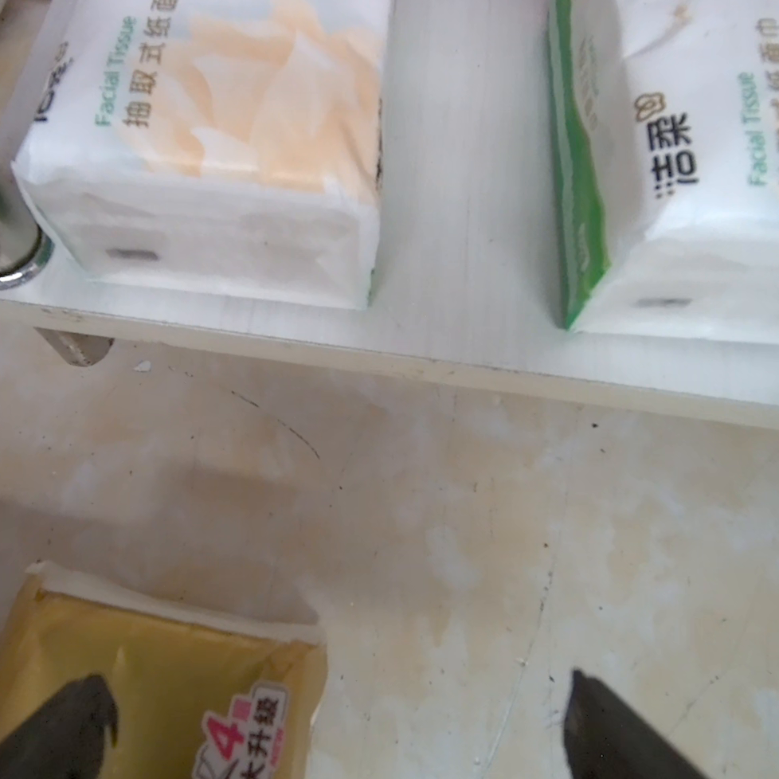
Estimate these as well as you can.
Input: From where the fingers are now, what move reaches the white pack at pixel [196, 165]? Give all three directions.
(A) left 0.03 metres / up 0.08 metres / forward 0.07 metres (B) right 0.03 metres / down 0.08 metres / forward 0.07 metres (C) left 0.03 metres / down 0.08 metres / forward 0.07 metres (D) right 0.03 metres / up 0.08 metres / forward 0.07 metres
Output: (A) left 0.03 metres / up 0.08 metres / forward 0.07 metres
